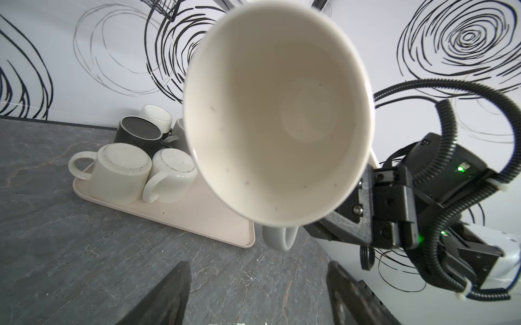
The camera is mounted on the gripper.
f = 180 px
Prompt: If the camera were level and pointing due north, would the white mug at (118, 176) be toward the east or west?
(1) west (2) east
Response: 1

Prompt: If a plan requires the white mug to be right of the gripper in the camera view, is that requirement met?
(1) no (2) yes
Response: 1

